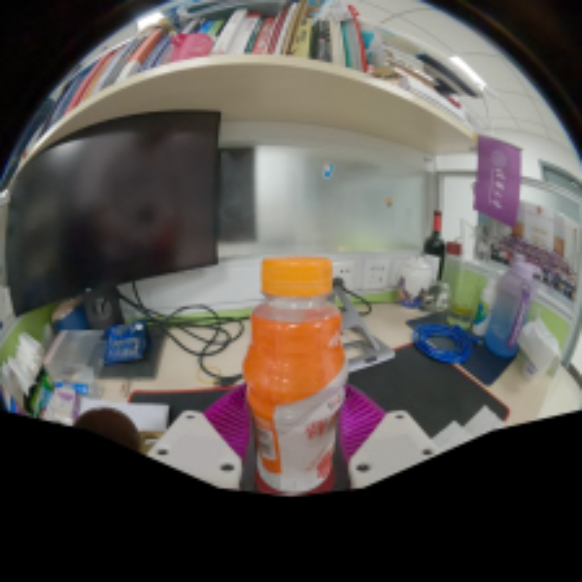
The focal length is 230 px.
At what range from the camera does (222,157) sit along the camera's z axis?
0.427m

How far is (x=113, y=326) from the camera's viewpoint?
0.389 m

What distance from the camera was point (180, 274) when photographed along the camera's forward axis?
0.459m

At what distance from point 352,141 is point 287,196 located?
0.228 metres

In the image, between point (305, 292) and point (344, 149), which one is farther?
point (344, 149)

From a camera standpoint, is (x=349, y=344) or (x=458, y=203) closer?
(x=349, y=344)

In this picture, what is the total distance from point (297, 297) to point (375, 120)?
0.484 meters

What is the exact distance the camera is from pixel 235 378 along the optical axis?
339mm

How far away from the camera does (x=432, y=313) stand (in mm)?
549

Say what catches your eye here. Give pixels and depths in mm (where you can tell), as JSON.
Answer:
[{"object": "cluttered desk", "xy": [417, 391], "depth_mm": 301}, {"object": "smooth pale desk", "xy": [185, 370], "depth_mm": 355}, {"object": "glossy paper-like label", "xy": [294, 411], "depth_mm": 91}, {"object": "smooth white shelf", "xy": [261, 84]}, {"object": "upright orange bottle", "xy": [294, 378], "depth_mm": 91}, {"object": "smooth orange plastic cap", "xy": [297, 274], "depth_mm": 90}]

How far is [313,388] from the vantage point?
9.1cm

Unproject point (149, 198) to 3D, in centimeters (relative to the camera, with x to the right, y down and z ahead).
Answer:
(-24.8, -15.8, 31.2)

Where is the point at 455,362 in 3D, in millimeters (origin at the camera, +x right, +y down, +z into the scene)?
(322, 143, 341)

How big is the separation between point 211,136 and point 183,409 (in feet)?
1.526

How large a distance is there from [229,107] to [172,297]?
1.395 feet

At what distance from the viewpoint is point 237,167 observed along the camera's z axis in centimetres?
44.6

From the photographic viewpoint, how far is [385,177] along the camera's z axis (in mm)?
547

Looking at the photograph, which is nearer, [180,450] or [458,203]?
[180,450]
